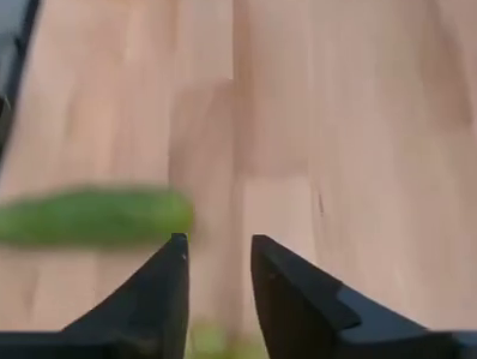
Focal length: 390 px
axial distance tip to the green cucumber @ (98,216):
118 millimeters
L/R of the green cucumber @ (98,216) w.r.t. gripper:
left
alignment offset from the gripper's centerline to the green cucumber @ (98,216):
63 millimeters to the left, 47 millimeters down
